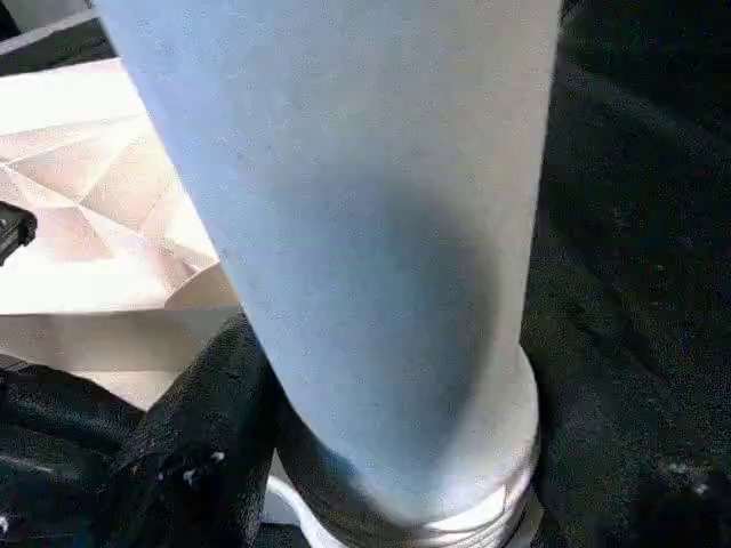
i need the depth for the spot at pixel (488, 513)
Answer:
approx. 8.3 cm
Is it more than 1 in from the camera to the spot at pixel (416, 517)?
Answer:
yes
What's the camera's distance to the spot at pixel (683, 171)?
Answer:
approx. 23.2 cm
